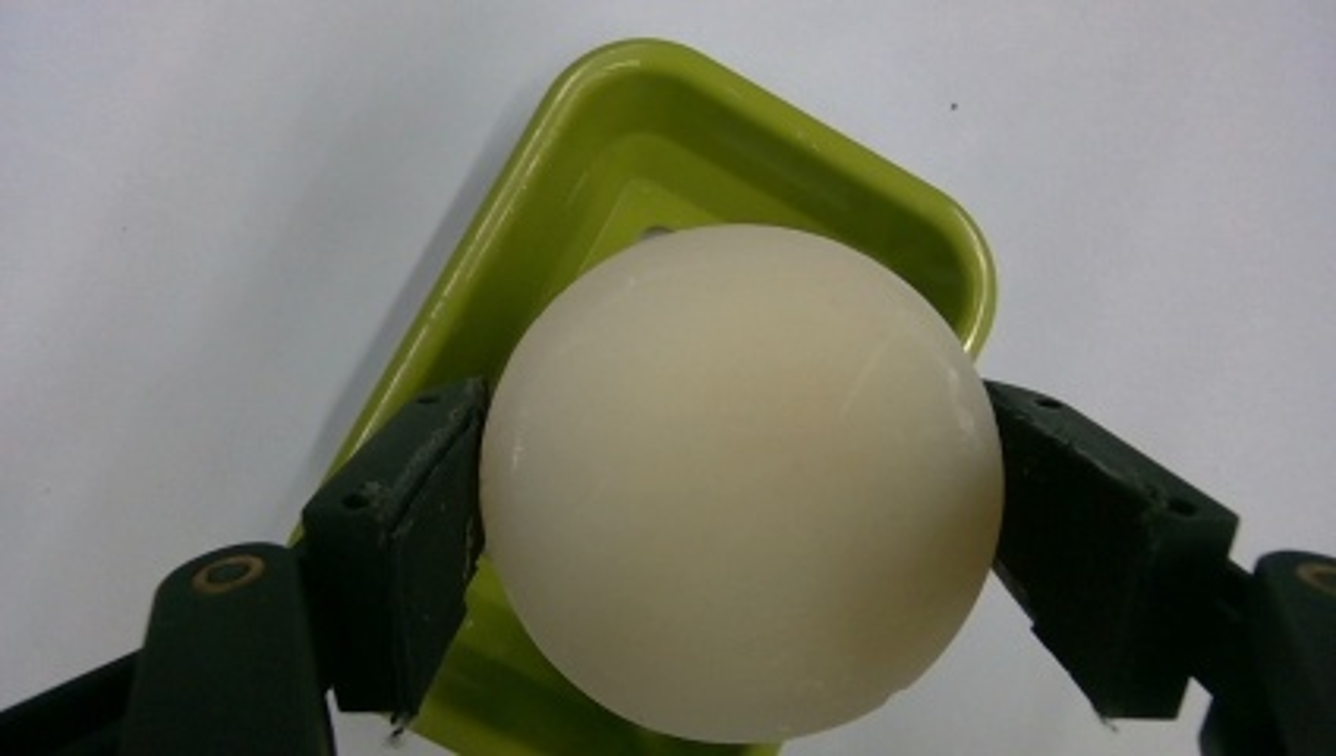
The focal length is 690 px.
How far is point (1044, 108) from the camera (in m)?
0.168
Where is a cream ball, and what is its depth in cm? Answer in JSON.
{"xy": [745, 455], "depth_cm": 7.5}
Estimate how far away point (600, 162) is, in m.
0.140
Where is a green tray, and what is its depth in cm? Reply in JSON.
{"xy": [666, 149], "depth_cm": 14.3}
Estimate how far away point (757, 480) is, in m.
0.075
